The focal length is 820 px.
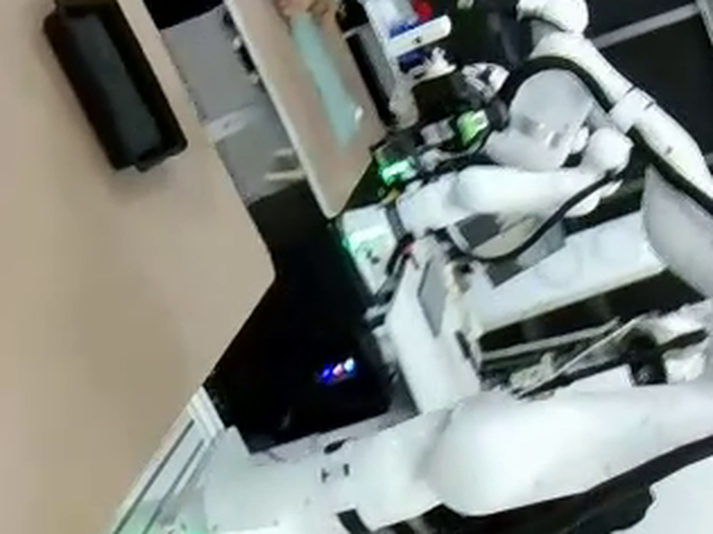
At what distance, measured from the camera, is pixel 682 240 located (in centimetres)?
87.9

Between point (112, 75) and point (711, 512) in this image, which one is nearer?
point (112, 75)

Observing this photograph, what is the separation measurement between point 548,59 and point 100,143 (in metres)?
0.491

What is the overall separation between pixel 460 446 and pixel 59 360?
16.73 inches

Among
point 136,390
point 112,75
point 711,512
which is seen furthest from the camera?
point 711,512

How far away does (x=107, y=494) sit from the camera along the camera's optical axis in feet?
1.856

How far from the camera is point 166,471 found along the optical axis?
2.990ft

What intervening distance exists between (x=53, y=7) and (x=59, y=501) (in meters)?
0.492

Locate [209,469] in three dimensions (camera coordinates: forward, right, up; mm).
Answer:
(974, -180, -247)

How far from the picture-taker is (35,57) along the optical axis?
0.694 metres

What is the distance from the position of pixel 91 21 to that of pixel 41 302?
0.363m

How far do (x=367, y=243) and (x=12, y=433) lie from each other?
156.1 cm

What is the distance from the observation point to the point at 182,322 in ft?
2.557

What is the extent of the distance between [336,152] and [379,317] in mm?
455

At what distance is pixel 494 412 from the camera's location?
2.753 ft

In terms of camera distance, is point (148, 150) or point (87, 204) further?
point (148, 150)

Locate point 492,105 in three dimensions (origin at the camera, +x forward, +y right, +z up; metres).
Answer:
(0.912, 0.154, 0.184)

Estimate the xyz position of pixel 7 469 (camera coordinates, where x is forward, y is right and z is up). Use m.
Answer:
(0.478, -0.222, -0.125)

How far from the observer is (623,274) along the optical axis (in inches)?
162.94

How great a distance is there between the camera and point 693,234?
2.848 ft

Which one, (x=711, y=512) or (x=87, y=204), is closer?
(x=87, y=204)

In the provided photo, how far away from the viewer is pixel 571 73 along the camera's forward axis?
0.902 m

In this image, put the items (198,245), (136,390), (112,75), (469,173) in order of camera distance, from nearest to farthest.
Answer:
(136,390)
(112,75)
(198,245)
(469,173)
